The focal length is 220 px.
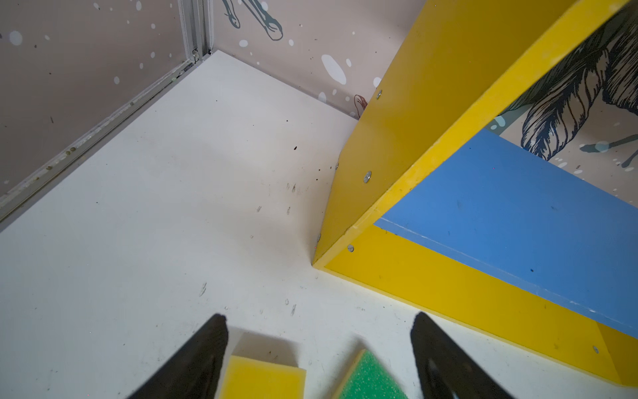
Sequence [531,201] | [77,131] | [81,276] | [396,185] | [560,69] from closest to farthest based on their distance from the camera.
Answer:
[396,185]
[81,276]
[531,201]
[77,131]
[560,69]

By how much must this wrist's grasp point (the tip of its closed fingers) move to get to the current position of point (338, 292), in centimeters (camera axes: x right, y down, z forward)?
(2.6, 6.3, 18.6)

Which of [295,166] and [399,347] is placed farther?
[295,166]

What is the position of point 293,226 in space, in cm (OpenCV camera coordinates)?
(-3.3, 4.0, 30.4)

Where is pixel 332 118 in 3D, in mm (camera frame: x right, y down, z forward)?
(29, -140, 445)

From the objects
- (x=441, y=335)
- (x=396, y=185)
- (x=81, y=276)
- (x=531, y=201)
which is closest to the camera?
(x=441, y=335)

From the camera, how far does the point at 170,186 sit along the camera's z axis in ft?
0.914

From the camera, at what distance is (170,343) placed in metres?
0.207

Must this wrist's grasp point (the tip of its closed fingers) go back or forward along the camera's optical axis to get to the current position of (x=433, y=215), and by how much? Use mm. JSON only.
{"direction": "forward", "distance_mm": 98}

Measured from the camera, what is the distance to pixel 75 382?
17.8cm

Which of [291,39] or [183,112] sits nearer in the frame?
[183,112]

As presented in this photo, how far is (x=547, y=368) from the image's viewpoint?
32.0 centimetres

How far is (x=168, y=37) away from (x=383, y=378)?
57.7 cm

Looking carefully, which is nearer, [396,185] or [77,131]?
[396,185]

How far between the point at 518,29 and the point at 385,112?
0.133 metres

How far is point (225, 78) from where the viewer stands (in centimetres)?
40.5

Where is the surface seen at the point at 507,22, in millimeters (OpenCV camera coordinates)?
(80, -68, 94)

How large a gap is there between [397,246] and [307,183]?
0.524ft

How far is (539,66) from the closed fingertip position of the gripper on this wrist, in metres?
0.124

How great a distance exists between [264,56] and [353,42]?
7.26 inches

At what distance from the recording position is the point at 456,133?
107mm

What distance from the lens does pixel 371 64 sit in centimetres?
42.8

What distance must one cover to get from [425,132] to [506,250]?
0.152 m

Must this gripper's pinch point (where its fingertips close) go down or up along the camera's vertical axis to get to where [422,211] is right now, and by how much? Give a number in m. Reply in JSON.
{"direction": "up", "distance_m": 0.037}

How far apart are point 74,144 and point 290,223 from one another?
32.0 cm

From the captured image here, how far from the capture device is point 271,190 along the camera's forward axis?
1.055 ft

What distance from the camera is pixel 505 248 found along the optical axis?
0.200 m
